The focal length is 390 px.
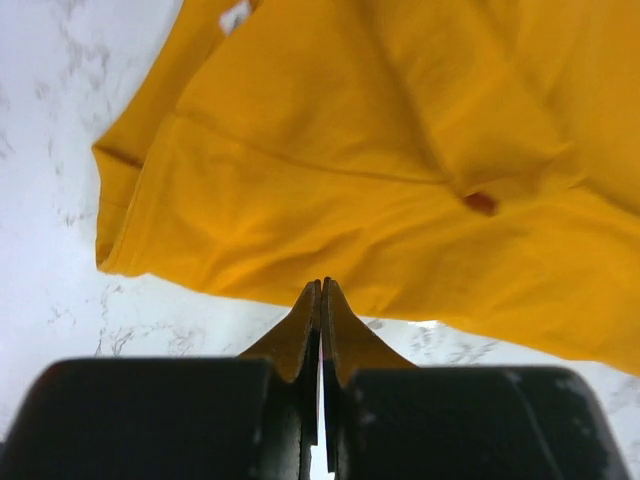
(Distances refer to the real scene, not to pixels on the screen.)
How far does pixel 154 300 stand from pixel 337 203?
113 millimetres

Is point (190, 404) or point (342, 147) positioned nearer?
point (190, 404)

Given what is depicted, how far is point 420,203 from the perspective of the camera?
0.20 m

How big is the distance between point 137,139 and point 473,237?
176 mm

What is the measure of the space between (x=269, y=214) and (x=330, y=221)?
30mm

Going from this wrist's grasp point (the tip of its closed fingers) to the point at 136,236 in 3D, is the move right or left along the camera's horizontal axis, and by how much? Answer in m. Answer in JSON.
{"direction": "left", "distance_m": 0.082}

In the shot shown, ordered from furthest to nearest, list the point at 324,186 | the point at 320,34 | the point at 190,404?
the point at 324,186
the point at 320,34
the point at 190,404

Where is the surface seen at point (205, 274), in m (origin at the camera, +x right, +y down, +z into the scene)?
(-0.060, 0.017, 0.197)

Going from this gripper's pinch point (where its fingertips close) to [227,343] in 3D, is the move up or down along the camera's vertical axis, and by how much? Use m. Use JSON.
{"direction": "down", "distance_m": 0.041}

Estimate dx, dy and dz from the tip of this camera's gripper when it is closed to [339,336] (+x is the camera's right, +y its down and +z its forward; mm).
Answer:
(5, 4, -58)

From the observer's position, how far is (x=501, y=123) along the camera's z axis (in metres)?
0.17

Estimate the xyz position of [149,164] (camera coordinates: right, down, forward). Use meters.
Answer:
(-0.074, -0.032, 0.163)

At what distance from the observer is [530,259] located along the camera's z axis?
0.23 metres

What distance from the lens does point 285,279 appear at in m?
0.20

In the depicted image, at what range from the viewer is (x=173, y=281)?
0.643 ft

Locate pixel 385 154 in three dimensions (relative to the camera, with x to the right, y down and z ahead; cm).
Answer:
(2.8, -4.0, 18.3)

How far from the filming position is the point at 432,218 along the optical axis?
0.21m

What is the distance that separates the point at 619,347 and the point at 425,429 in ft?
1.08

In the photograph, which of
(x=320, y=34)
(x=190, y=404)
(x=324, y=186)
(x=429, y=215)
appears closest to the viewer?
(x=190, y=404)

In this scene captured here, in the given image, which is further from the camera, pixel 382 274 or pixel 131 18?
pixel 382 274

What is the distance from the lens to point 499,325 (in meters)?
0.24

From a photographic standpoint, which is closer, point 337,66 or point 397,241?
point 337,66

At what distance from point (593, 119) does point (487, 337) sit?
146 millimetres

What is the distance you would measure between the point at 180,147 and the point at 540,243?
0.665ft

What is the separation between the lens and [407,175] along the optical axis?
0.620 feet

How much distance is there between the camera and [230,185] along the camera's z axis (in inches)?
7.02

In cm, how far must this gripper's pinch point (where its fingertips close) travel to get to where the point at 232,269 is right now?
6.7
